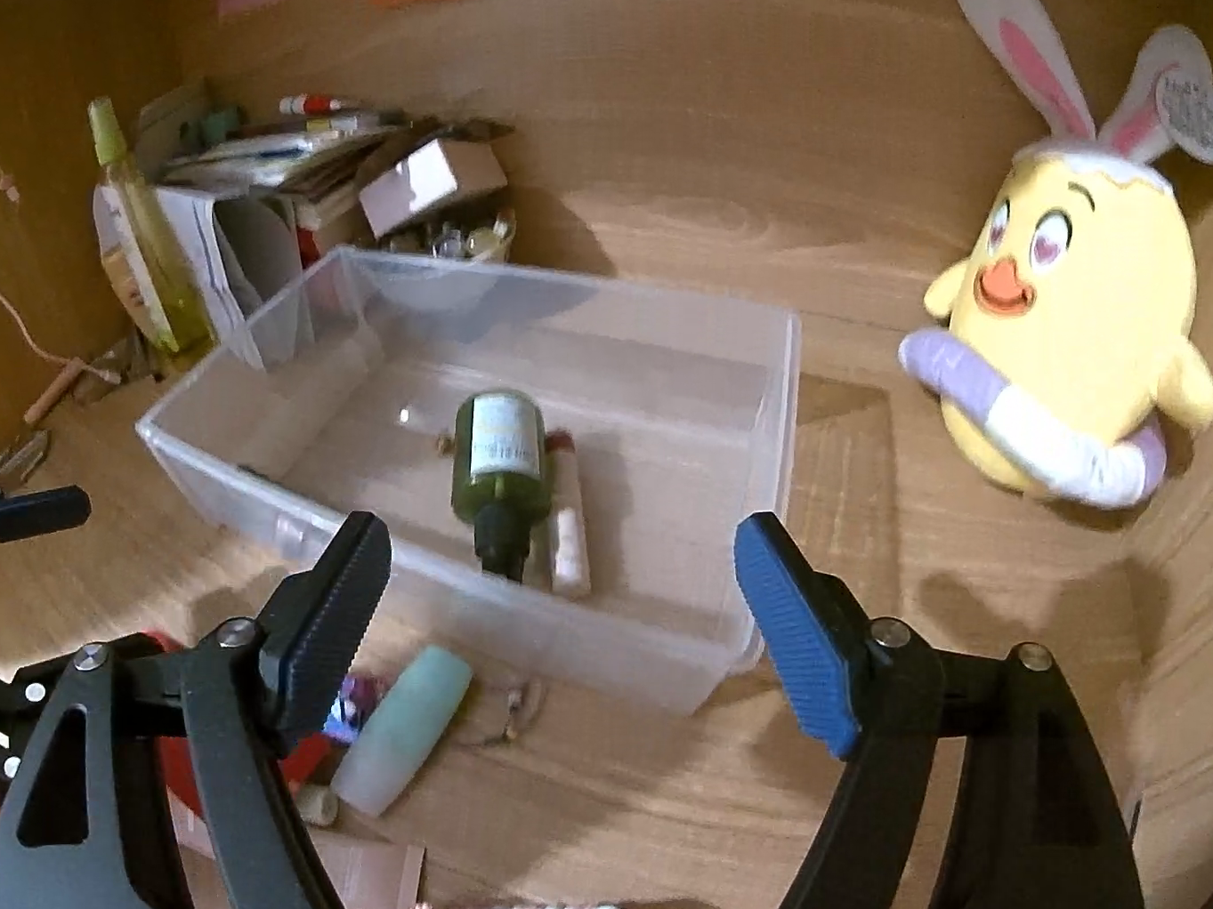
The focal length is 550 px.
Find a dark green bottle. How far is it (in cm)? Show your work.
Location: (497, 487)
Opposite edges: (452, 482), (549, 487)
Size in pixels = sqrt((549 - 452)^2 + (487 - 482)^2) = 97 px
Real size ≈ 3.9 cm
Distance = focal length * real size / size in pixels = 550 * 3.9 / 97 = 22.1 cm
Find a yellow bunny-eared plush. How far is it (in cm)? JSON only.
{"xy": [1025, 290], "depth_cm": 17.1}
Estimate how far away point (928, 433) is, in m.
0.256
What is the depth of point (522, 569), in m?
0.202
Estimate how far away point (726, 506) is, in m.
0.239
